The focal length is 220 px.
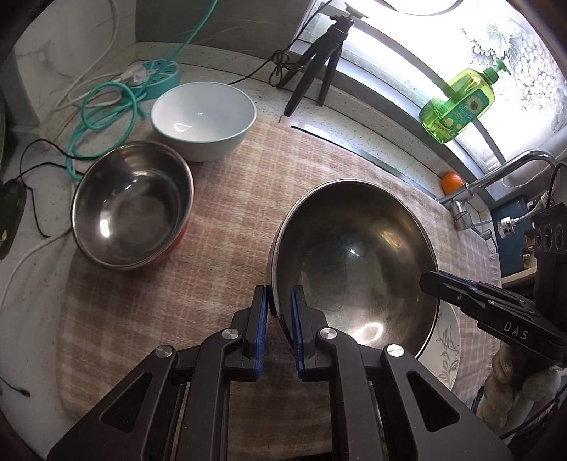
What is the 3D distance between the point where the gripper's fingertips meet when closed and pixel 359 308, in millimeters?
77

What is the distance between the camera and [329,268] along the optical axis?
0.538 feet

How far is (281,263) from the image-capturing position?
143mm

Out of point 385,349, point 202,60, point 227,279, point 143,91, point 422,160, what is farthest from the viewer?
point 422,160

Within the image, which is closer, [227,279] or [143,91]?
[227,279]

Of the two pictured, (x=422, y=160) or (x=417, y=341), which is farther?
(x=422, y=160)

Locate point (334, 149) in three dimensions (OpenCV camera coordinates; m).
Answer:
(0.082, -0.129, 0.301)

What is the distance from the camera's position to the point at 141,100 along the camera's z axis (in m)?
0.261

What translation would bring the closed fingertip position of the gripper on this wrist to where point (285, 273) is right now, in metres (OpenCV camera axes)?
(0.004, -0.009, 0.014)

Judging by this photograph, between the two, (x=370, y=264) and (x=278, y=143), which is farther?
(x=278, y=143)

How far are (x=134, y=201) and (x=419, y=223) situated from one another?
25.7cm

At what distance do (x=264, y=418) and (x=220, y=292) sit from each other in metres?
0.138

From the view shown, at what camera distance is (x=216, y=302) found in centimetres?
18.7

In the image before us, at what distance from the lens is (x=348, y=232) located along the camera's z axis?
171mm

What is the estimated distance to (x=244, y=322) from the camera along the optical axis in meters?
0.088

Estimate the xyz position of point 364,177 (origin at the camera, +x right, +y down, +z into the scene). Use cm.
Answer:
(12.8, -8.7, 30.3)

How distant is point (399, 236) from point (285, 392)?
184 millimetres

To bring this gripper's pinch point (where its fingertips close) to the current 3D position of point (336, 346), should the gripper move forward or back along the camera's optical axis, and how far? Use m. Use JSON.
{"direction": "back", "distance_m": 0.061}

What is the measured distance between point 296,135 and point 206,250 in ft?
0.668

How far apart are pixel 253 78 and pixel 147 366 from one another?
479 millimetres

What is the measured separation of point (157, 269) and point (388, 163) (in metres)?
0.445

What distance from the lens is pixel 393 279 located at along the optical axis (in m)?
0.170

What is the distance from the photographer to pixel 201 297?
18.5cm

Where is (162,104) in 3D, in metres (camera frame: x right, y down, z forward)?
(-0.123, -0.139, 0.175)

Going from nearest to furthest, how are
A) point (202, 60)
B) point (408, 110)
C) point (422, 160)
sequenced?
point (202, 60)
point (408, 110)
point (422, 160)

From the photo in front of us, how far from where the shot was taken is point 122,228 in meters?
0.163

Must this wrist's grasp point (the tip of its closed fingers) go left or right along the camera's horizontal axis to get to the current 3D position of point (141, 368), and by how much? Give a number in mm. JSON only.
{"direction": "left", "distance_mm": 47}
